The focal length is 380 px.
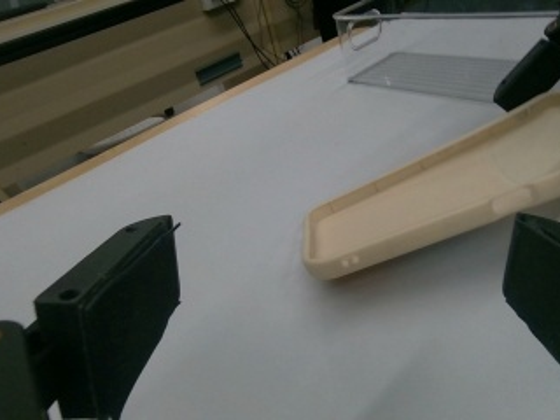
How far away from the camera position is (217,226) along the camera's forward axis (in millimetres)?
279

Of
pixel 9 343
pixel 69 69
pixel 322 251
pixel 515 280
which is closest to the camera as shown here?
pixel 9 343

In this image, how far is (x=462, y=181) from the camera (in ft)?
0.688

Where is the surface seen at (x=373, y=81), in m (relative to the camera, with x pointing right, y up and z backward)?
(0.103, 0.141, -0.411)

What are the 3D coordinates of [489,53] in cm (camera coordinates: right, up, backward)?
(21.3, 15.9, -37.3)

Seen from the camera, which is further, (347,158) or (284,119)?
(284,119)

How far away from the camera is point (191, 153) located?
39.2 centimetres

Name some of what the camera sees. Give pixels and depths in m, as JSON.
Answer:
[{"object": "case", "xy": [454, 184], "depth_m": 0.211}]

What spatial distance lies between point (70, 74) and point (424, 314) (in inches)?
56.04

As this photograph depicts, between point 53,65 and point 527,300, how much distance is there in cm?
147.1

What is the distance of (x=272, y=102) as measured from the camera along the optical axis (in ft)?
1.468

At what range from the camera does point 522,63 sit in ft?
0.701

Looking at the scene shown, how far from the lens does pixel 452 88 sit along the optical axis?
351mm

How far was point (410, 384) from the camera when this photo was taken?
15.4cm

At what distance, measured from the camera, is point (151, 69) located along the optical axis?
141.7 cm

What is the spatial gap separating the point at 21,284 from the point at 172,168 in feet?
0.506

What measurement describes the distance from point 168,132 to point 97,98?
1.076 m

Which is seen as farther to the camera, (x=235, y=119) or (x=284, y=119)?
(x=235, y=119)
